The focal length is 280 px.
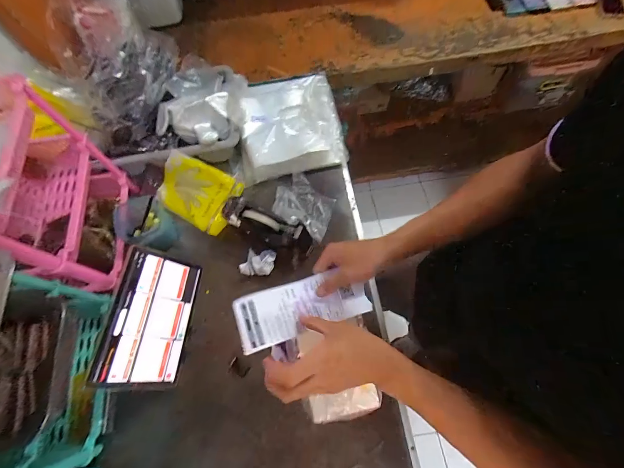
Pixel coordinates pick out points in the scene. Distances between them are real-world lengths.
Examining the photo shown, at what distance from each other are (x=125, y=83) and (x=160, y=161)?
7.44 inches

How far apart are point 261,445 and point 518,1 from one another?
57.74 inches

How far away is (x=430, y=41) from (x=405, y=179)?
0.74 m

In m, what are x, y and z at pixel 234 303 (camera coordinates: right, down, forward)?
(-0.113, 0.102, 0.415)

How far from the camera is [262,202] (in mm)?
768

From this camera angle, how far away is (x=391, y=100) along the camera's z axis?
153.5cm

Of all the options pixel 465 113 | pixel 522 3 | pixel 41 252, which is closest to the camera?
pixel 41 252

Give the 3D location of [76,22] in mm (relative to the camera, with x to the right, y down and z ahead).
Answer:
(-648, -582, 779)

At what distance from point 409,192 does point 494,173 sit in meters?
1.30

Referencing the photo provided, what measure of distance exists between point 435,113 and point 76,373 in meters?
1.83

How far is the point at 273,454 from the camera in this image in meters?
0.55

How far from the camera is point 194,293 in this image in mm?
643

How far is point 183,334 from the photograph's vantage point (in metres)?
0.61

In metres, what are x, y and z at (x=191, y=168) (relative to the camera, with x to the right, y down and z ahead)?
(-0.301, -0.165, 0.709)

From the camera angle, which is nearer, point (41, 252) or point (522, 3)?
point (41, 252)

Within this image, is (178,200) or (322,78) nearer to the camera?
(178,200)

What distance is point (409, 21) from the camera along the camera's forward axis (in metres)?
1.00

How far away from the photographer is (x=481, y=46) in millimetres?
879

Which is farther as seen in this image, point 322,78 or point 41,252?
point 322,78

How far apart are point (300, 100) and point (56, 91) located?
1.958 ft

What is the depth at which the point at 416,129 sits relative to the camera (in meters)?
1.64

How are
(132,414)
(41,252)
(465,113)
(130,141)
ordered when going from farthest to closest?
(465,113) → (130,141) → (132,414) → (41,252)

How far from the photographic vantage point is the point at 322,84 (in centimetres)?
82.7
